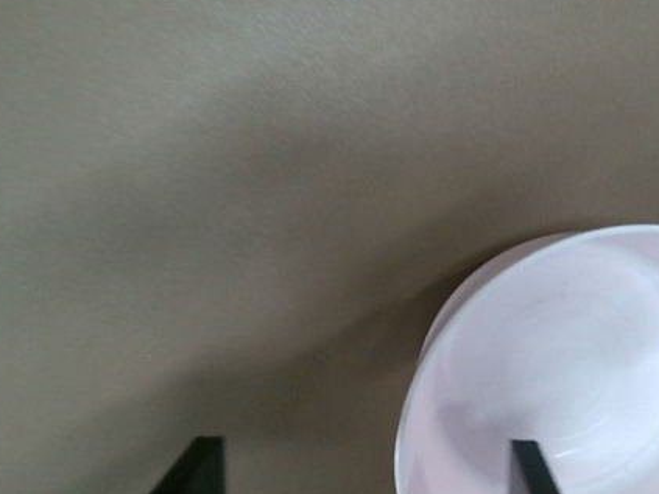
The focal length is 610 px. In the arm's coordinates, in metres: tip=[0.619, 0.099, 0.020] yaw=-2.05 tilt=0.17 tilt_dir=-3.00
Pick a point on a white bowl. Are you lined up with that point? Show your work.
White bowl: at (651, 351)
Going straight down, the gripper lands at: (363, 409)
Error right in the image: about 0.096 m
Error up in the image: about 0.014 m
Image right, in the arm's axes = (cos(yaw), sin(yaw)) = (cos(-2.05), sin(-2.05)) = (-0.461, -0.887)
Image up, in the arm's axes = (-sin(yaw), cos(yaw)) = (0.887, -0.461)
Move = error right * image right + error up * image up = 0.096 * (-0.461, -0.887) + 0.014 * (0.887, -0.461) = (-0.032, -0.092) m
Target = tip + move = (0.619, 0.099) + (-0.032, -0.092) = (0.587, 0.007) m
Distance to move = sqrt((-0.032)^2 + (-0.092)^2) = 0.097 m
Lined up (within 0.02 m)? 0.097 >= 0.02, so no
